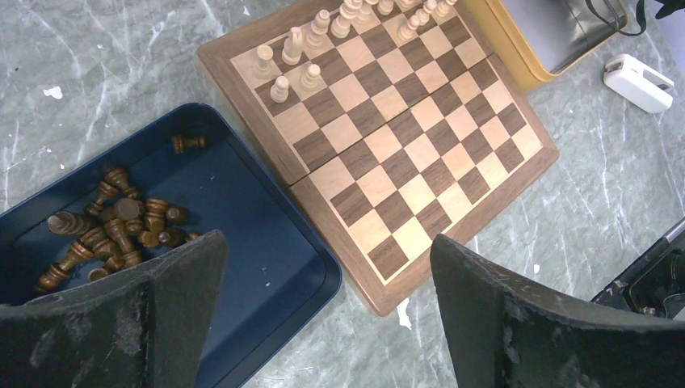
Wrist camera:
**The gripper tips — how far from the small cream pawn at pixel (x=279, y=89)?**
18.4 cm

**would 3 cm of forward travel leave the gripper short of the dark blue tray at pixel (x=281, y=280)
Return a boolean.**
true

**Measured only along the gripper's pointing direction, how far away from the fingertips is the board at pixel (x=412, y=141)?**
18.1 cm

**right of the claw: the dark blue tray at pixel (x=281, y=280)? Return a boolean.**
false

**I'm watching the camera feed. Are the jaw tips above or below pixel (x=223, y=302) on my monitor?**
above

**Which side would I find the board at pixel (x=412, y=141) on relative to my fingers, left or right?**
right

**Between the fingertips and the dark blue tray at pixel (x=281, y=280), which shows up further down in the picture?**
the dark blue tray at pixel (x=281, y=280)

